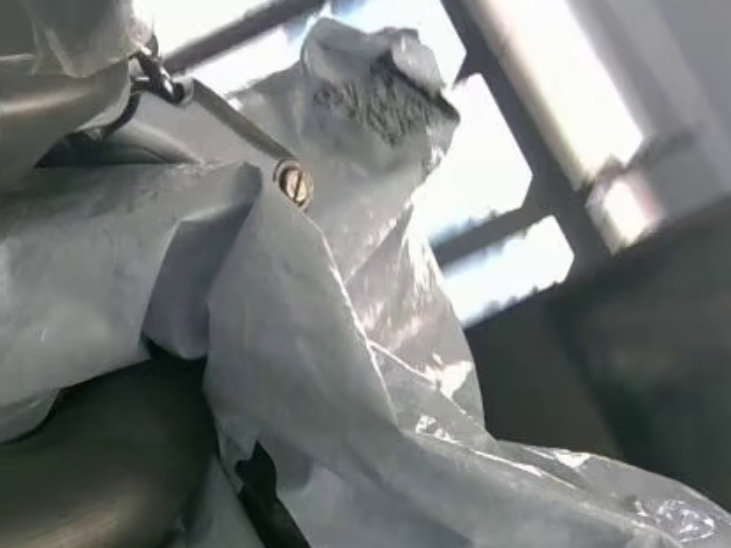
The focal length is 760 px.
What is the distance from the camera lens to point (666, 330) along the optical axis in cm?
37.2

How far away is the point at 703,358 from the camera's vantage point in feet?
1.217

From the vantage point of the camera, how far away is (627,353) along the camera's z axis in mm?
370

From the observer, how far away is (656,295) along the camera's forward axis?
1.229 feet

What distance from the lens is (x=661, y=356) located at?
0.370 m

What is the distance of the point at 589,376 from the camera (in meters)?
0.368
